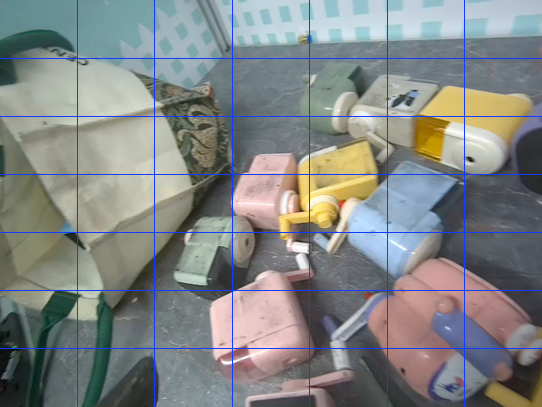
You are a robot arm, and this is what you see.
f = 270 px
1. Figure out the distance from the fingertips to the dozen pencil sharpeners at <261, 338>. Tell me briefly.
The dozen pencil sharpeners at <261, 338> is 15.1 centimeters away.
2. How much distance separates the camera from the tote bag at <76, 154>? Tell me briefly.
Close to 28.7 centimeters.
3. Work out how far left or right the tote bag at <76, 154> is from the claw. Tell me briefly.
For the tote bag at <76, 154>: 19.4 centimeters left.
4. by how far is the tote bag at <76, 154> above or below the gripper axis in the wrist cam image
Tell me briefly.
Looks like 2.1 centimeters up.
